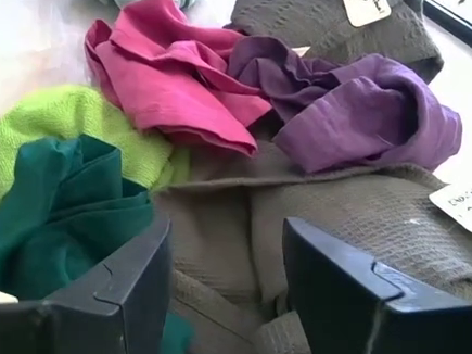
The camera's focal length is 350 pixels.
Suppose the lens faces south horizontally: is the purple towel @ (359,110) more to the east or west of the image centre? West
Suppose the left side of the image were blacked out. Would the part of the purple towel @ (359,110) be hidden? No
